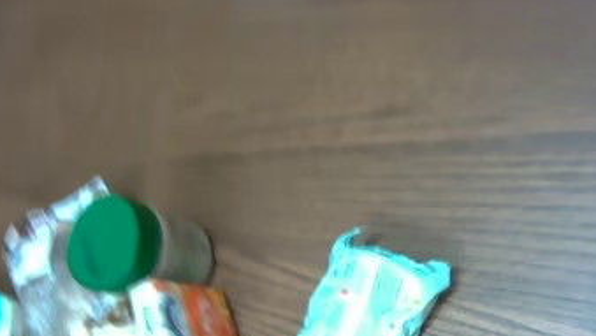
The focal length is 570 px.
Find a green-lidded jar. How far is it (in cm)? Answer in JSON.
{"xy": [130, 243], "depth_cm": 36.4}
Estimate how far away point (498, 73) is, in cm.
36.2
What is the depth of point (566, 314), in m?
0.313
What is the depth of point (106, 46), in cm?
55.5
